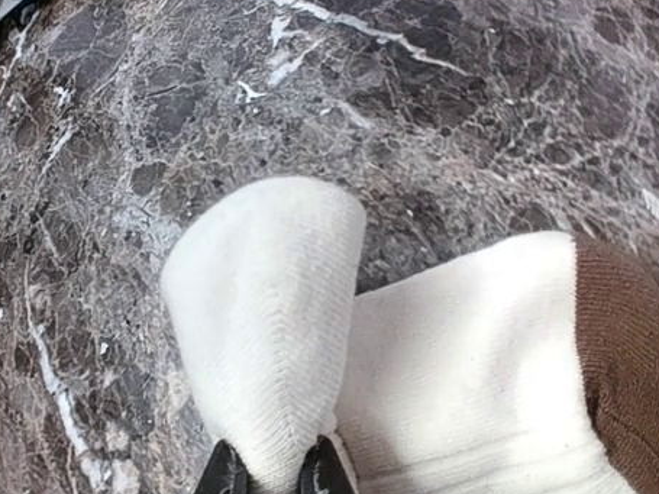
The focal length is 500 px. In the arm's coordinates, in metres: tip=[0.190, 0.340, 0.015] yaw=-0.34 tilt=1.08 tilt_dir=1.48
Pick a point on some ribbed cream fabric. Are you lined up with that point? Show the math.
Ribbed cream fabric: at (261, 274)
Spot straight below the gripper: (273, 462)
Offset right in the picture ≈ 0.011 m (measured in the arm's xy plane; from this camera angle, the point appears left of the landing spot)
Offset up in the picture ≈ 0.029 m
Picture right, in the arm's axes = (cos(yaw), sin(yaw)) = (cos(-0.34), sin(-0.34)) = (0.943, -0.333)
Picture up, in the arm's axes = (-sin(yaw), cos(yaw)) = (0.333, 0.943)
Move = offset right · picture right + offset up · picture up = 0.011 · (0.943, -0.333) + 0.029 · (0.333, 0.943) = (0.020, 0.024) m
Goal = tip + move = (0.190, 0.340) + (0.020, 0.024) = (0.210, 0.364) m
Length of the move = √(0.020² + 0.024²) = 0.031 m
Lined up (within 0.02 m)? 0.031 ≥ 0.02, so no
